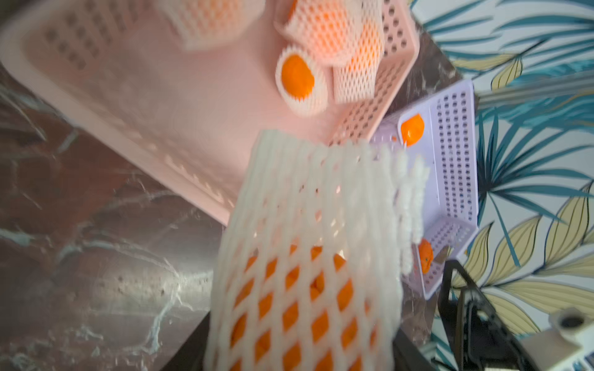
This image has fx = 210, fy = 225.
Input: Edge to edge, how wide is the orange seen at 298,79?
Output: 33 mm
